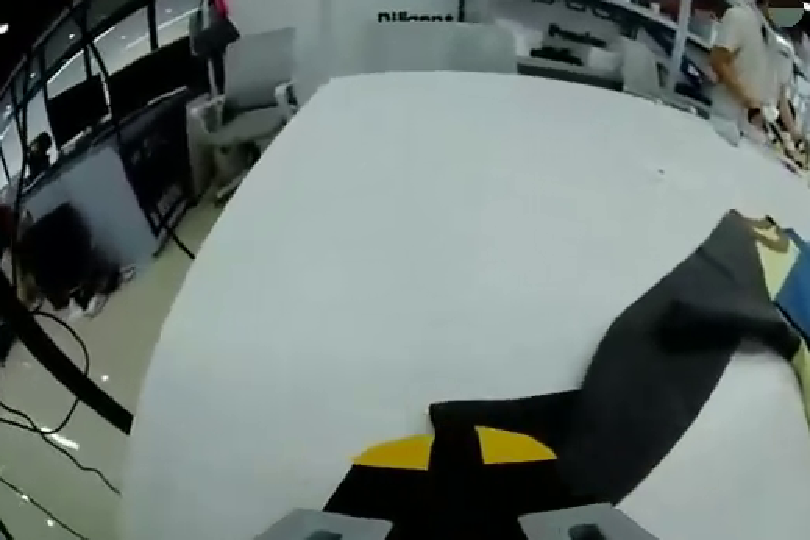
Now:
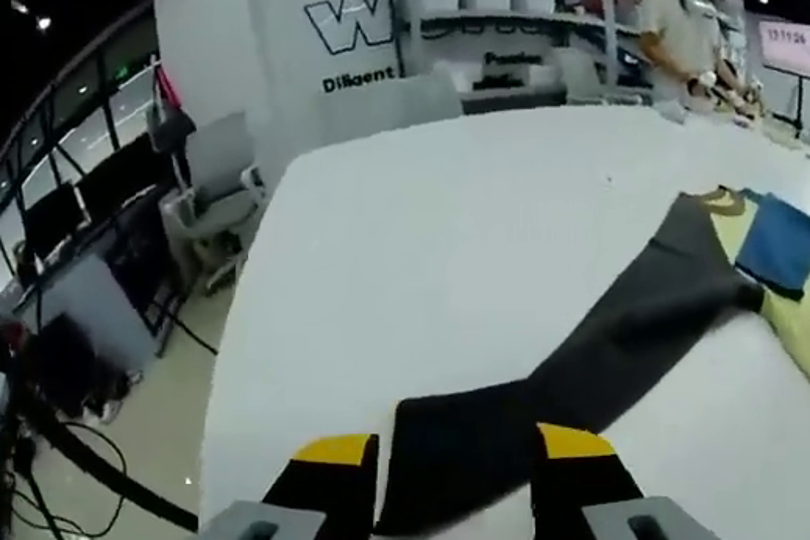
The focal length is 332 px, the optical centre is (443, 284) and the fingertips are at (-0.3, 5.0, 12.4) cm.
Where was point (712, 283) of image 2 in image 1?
[753, 313]
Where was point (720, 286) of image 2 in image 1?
[760, 319]
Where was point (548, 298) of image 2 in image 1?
[585, 279]
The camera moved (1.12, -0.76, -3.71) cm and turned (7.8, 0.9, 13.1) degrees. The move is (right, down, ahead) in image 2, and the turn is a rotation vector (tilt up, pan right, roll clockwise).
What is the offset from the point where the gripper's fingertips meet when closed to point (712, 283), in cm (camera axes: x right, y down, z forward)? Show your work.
Same point in image 1: (753, 313)
Lens distortion: too large to triangulate
Depth ≈ 20.2 cm
Right of the camera ≈ 21.7 cm
Down from the camera ≈ -0.1 cm
Offset = (right, down, depth) − fingertips = (21.7, -0.1, 20.2) − (-0.3, 5.0, 12.4) = (22.0, -5.1, 7.8) cm
Would closing now pinch that exact spot? no
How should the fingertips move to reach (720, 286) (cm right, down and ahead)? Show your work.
Same point in image 1: (760, 319)
Lens distortion: too large to triangulate
Depth ≈ 19.6 cm
Right of the camera ≈ 22.1 cm
Down from the camera ≈ 0.2 cm
Offset = (right, down, depth) − fingertips = (22.1, 0.2, 19.6) − (-0.3, 5.0, 12.4) = (22.4, -4.8, 7.2) cm
Would closing now pinch that exact spot? no
